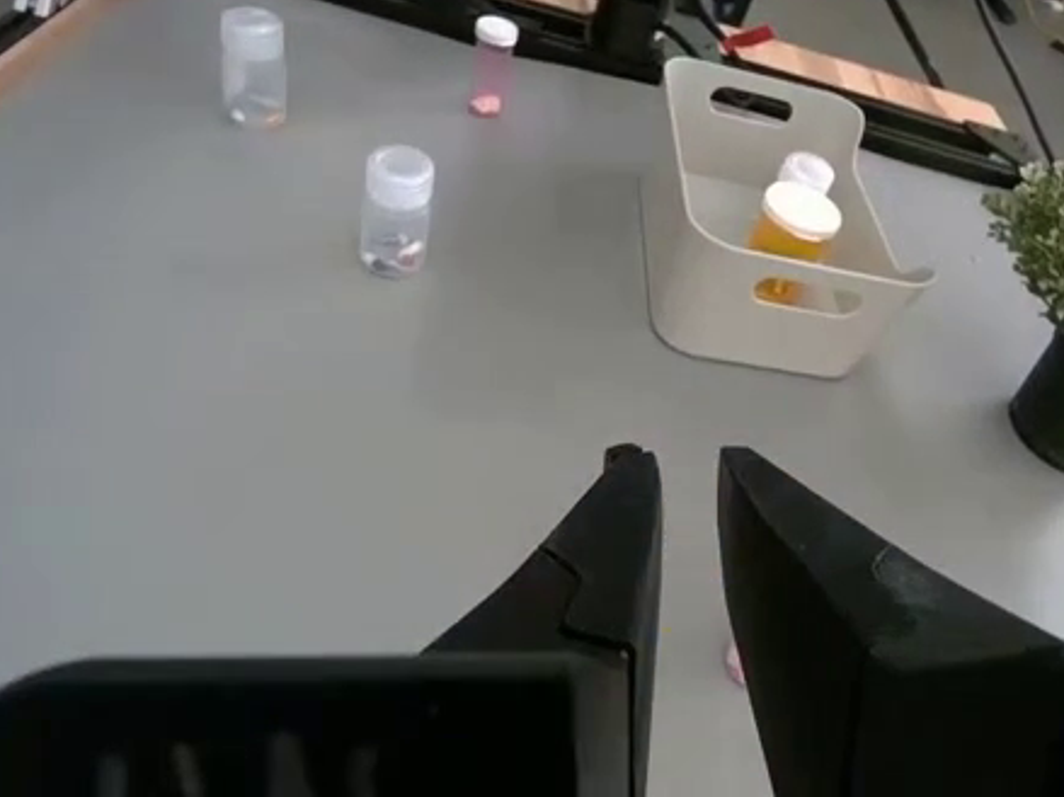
Question: Report the depth value at the bottle at pixel (x=398, y=170). A rough figure will do. Tell me briefly.
Answer: That's 375 mm.

Question: How broad is the bottle at pixel (x=398, y=170)? A rough figure will do. Tell me briefly.
Answer: Maybe 31 mm.

Question: How far into the scene is the white bin, counting from the camera? A rough figure will do. Tell me briefly.
Answer: Estimated at 546 mm.

Question: From end to end, how long is the bottle at pixel (x=398, y=170)? A rough figure will do. Tell me briefly.
Answer: About 65 mm.

